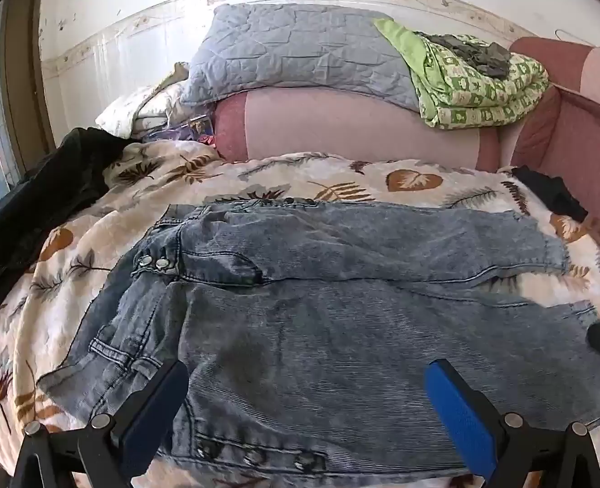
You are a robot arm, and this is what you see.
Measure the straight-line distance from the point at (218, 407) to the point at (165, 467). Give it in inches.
2.6
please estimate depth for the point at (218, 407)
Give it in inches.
6.1
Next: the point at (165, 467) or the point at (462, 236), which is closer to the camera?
point at (165, 467)
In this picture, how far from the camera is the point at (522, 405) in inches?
5.7
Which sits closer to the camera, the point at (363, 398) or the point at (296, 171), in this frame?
point at (363, 398)
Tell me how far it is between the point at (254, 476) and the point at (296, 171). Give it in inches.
19.6
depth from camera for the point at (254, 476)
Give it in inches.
5.2
